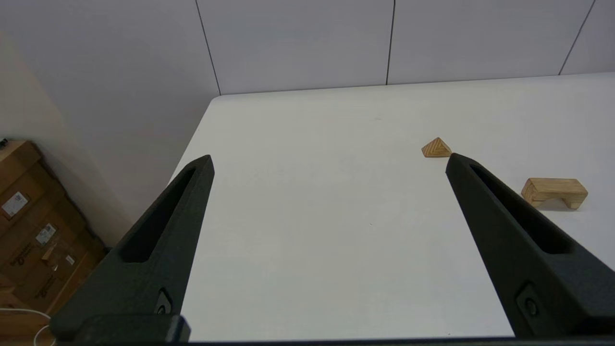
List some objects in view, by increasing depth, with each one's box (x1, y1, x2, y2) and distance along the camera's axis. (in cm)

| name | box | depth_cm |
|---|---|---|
| wooden arch block | [521, 178, 588, 210] | 40.1 |
| wooden triangle block | [421, 137, 452, 158] | 50.6 |
| brown cardboard box | [0, 182, 64, 265] | 89.3 |
| brown cardboard box | [0, 140, 40, 192] | 90.5 |
| brown cardboard box | [0, 163, 54, 235] | 90.6 |
| brown cardboard box | [0, 261, 64, 311] | 96.6 |
| brown cardboard box | [0, 198, 85, 286] | 104.4 |

